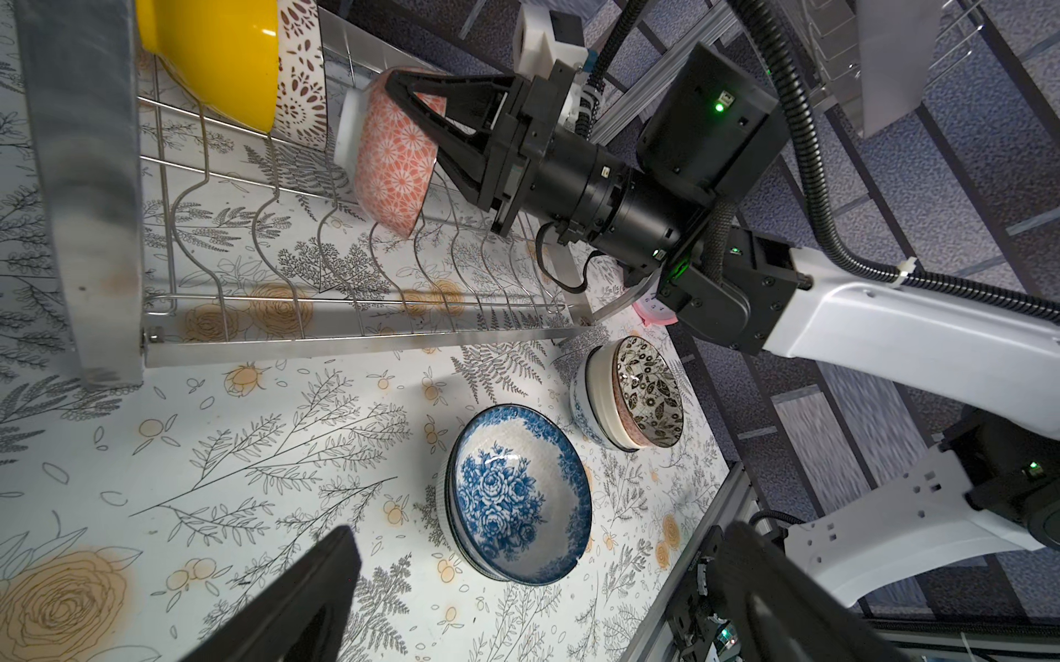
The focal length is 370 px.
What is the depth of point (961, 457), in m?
0.295
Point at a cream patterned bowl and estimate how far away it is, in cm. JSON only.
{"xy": [301, 75], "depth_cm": 23.0}
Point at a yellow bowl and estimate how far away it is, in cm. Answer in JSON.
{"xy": [217, 58], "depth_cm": 21.0}
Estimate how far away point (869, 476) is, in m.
0.625
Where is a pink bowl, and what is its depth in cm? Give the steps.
Pixel: (390, 171)
Endpoints: (358, 147), (435, 161)
Size in pixels = √((435 − 358)² + (161 − 147)²) = 78 px
Physical size ≈ 4.8 cm
Depth = focal length × physical size ÷ size in pixels = 370 × 4.8 ÷ 78 = 22.8 cm
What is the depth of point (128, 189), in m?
0.112
